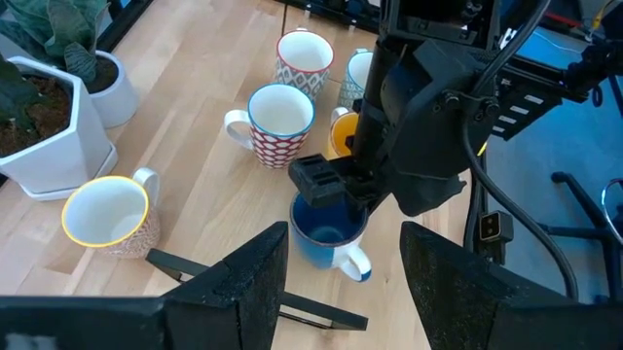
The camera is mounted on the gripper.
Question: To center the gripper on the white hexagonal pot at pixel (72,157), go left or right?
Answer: Looks like left.

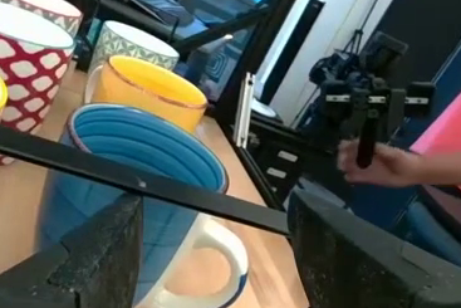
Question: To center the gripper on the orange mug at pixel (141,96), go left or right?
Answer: Looks like left.

